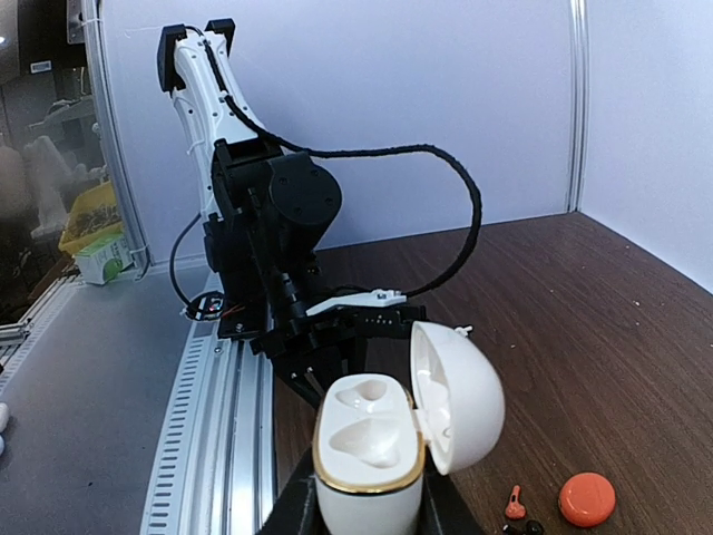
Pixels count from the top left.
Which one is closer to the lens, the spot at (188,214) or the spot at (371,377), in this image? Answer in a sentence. The spot at (371,377) is closest.
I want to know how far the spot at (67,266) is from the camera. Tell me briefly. About 0.776 meters.
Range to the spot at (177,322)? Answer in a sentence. Its depth is about 0.530 meters.
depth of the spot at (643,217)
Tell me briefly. Roughly 0.625 meters.
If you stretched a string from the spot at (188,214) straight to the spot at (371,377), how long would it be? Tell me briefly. approx 0.711 meters
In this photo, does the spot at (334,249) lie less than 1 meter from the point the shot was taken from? yes
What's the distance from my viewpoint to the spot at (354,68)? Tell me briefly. Estimated at 0.638 meters.
